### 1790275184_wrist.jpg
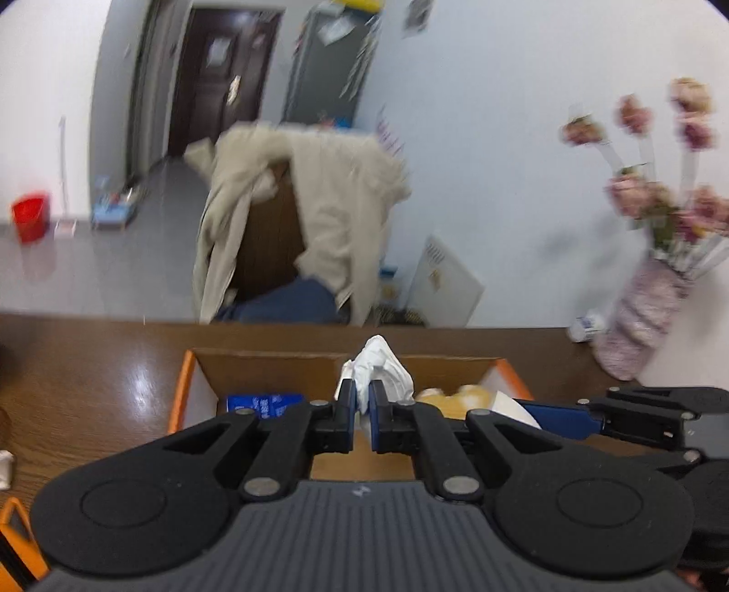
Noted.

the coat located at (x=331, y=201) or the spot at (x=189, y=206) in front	The coat located at (x=331, y=201).
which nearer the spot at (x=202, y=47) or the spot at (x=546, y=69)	The spot at (x=546, y=69).
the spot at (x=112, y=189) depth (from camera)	218 centimetres.
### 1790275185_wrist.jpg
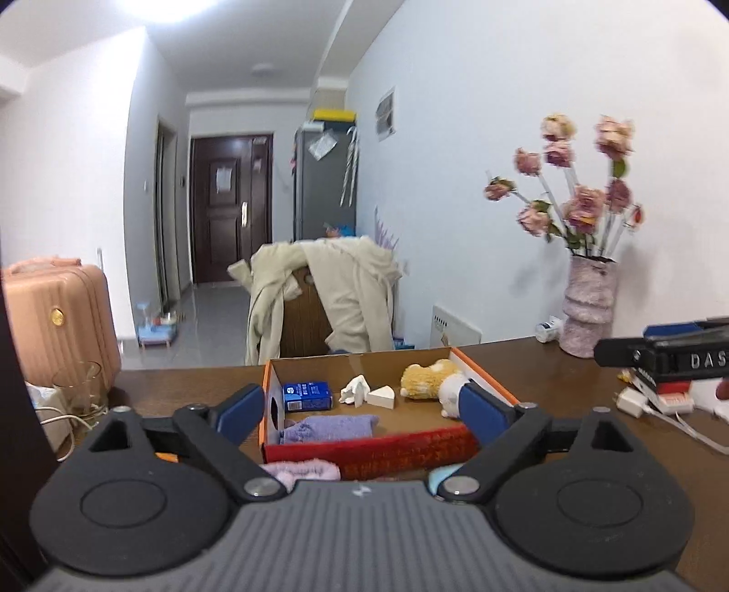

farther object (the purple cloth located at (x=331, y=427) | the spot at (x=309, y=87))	The spot at (x=309, y=87).
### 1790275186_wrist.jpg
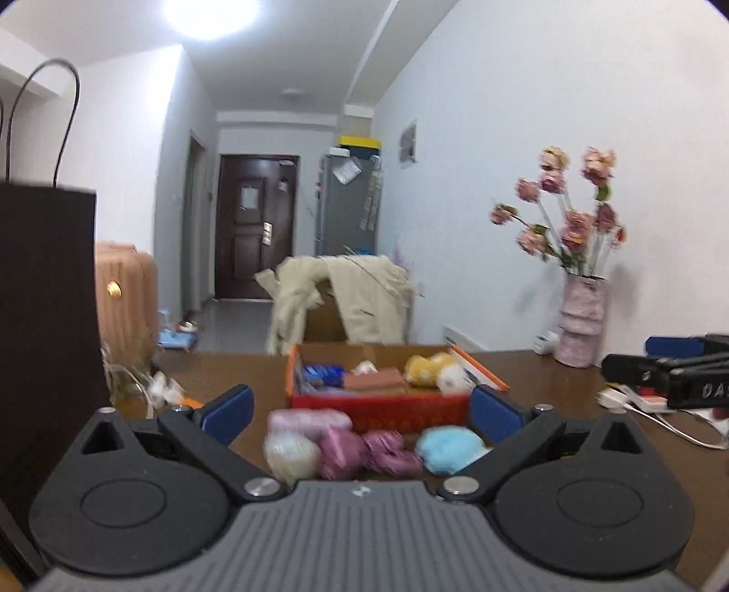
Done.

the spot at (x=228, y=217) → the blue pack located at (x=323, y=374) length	447 centimetres.
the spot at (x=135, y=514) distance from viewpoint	4 centimetres.
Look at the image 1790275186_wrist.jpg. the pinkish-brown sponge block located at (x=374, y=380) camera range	56 centimetres.
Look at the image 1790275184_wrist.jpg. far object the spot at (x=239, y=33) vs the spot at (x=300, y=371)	The spot at (x=239, y=33).
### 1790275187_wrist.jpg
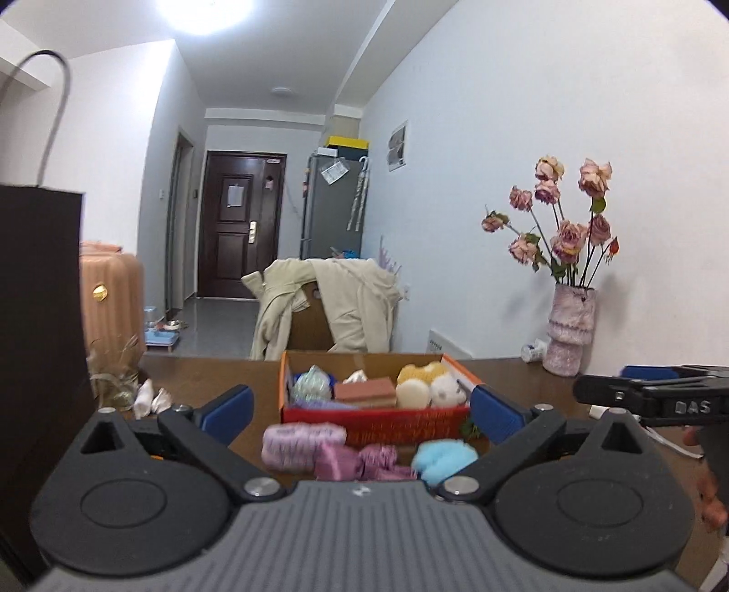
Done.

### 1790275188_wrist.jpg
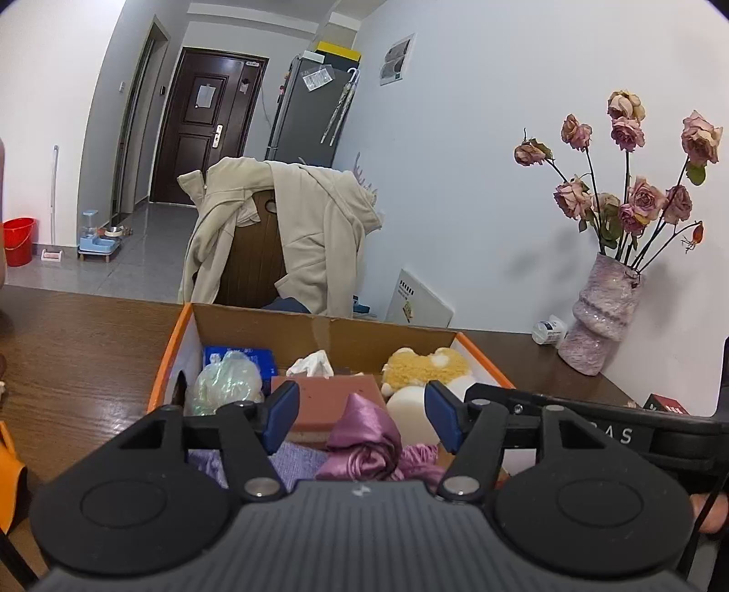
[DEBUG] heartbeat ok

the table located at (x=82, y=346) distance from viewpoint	28 centimetres.
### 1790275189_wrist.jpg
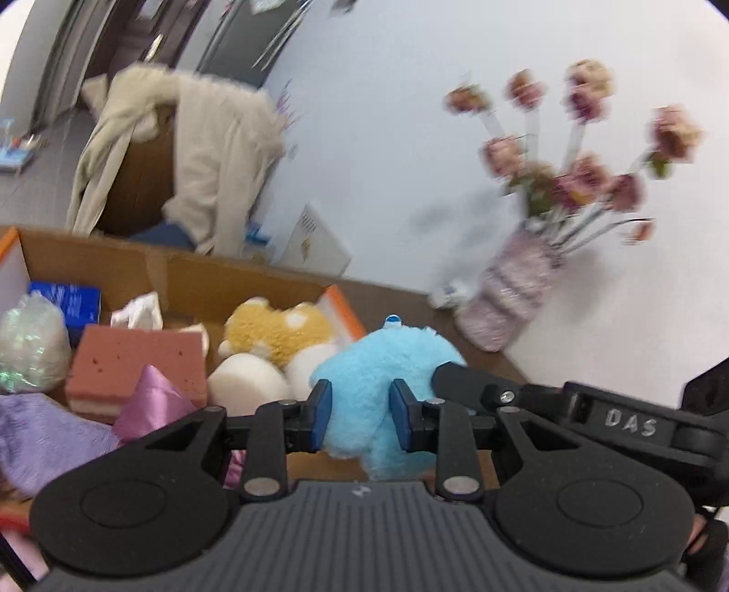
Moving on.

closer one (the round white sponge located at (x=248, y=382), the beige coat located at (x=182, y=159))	The round white sponge.
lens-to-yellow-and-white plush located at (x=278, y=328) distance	29 centimetres.
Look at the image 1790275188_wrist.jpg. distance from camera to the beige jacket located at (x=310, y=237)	95 centimetres.
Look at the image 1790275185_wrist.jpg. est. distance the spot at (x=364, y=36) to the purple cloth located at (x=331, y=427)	294 centimetres.
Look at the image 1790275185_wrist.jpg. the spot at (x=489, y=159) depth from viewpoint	115 centimetres.
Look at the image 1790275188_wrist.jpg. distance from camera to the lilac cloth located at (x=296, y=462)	21 centimetres.
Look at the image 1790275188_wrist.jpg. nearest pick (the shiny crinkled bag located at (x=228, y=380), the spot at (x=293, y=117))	The shiny crinkled bag located at (x=228, y=380).
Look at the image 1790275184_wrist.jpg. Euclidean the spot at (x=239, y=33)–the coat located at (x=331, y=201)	387 centimetres.
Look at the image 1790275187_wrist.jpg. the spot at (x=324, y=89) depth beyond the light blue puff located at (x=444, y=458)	285 centimetres.
